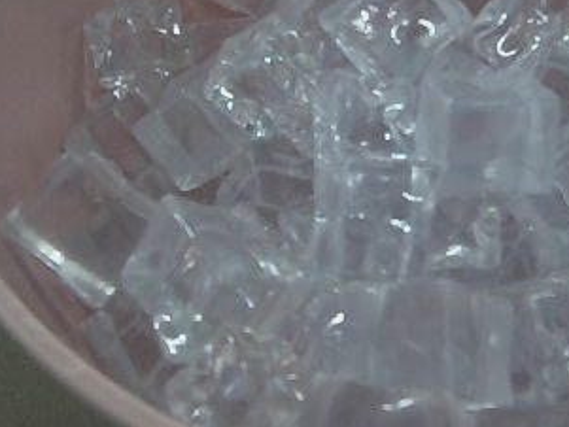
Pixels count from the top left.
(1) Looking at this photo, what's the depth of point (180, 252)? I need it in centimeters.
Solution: 16.1cm
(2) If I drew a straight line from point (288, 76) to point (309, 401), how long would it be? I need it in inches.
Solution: 3.2in
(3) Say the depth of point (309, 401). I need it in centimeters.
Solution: 14.4cm
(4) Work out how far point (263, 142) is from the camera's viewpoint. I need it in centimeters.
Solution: 19.6cm
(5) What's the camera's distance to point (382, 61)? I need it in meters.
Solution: 0.196m
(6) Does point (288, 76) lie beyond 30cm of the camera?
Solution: No
